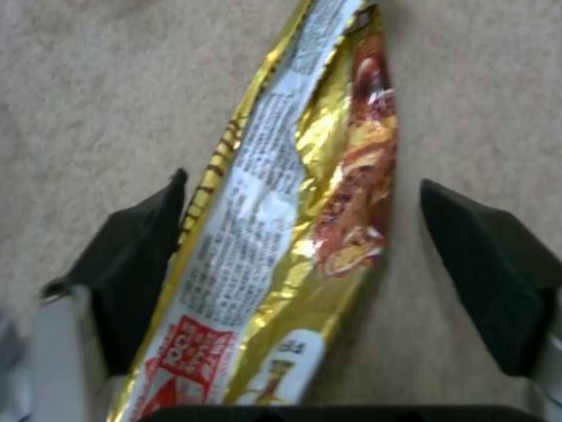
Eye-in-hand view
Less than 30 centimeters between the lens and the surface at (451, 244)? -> yes
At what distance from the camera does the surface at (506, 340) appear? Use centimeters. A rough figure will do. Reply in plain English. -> Around 8 centimeters.
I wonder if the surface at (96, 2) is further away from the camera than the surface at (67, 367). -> yes
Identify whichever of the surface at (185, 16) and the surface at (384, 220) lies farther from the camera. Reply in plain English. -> Probably the surface at (185, 16).
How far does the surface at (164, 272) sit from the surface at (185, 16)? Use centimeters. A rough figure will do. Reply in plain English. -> It's about 10 centimeters.
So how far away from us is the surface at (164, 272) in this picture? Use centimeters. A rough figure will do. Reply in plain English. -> The camera is 11 centimeters from the surface at (164, 272).
